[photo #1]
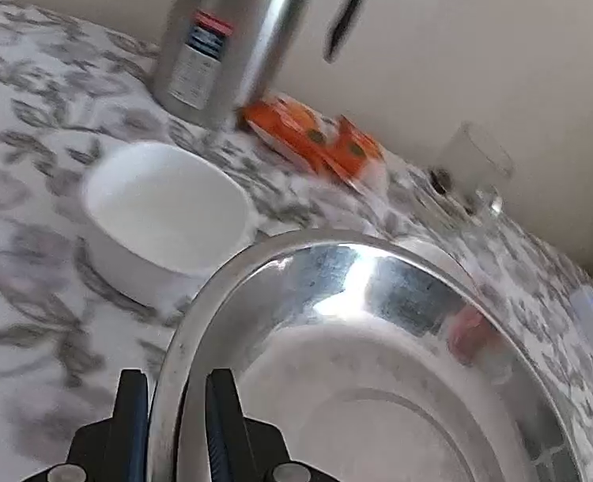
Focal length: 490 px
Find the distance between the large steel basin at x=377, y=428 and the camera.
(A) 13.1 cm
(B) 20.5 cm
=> (B) 20.5 cm
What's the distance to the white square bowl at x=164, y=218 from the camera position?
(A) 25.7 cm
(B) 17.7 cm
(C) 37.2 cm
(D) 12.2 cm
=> (C) 37.2 cm
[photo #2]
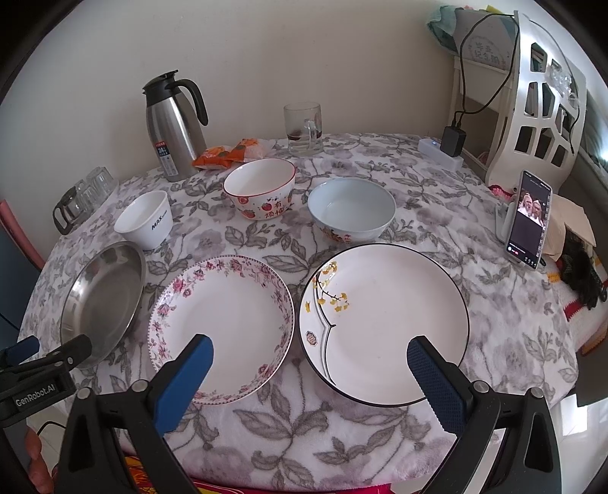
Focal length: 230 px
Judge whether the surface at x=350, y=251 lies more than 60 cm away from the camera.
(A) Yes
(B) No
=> (B) No
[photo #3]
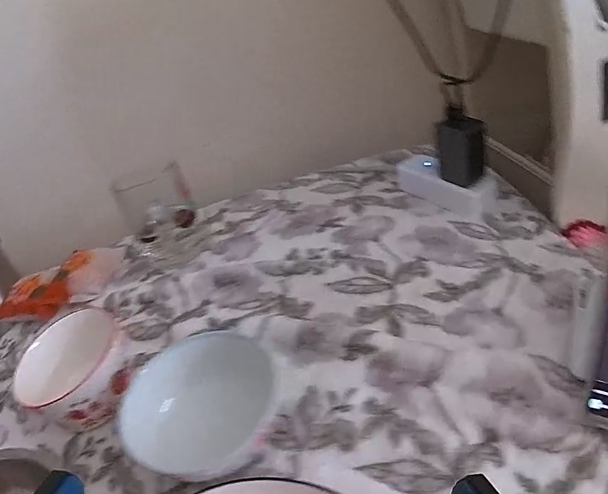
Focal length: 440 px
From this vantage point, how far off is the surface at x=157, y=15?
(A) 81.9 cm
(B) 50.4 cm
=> (B) 50.4 cm
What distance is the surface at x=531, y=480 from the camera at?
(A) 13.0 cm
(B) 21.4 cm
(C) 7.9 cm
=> (B) 21.4 cm
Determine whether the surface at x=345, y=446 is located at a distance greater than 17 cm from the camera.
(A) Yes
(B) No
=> (A) Yes
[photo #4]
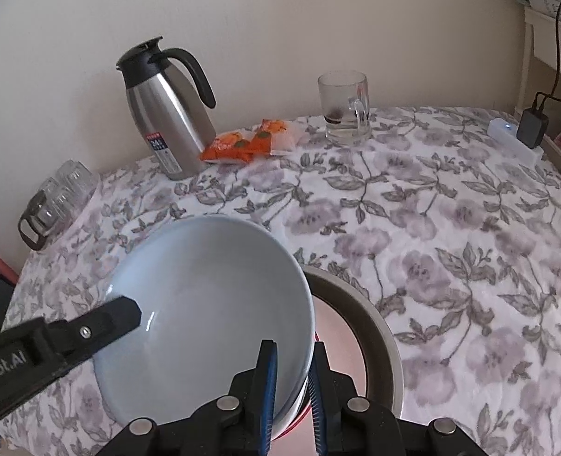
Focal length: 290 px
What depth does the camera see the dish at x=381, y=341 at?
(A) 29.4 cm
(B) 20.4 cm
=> (B) 20.4 cm
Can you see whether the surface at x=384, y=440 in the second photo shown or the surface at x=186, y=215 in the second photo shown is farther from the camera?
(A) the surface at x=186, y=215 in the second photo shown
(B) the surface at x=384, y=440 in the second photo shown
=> (A) the surface at x=186, y=215 in the second photo shown
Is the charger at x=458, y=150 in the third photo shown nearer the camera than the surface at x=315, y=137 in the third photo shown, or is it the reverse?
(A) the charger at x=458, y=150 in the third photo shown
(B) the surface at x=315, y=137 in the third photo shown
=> (A) the charger at x=458, y=150 in the third photo shown
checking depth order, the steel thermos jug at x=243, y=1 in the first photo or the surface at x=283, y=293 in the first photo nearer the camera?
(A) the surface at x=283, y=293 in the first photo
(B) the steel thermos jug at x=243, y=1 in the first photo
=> (A) the surface at x=283, y=293 in the first photo
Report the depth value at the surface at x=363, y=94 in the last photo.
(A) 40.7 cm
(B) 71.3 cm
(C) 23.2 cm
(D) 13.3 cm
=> (A) 40.7 cm
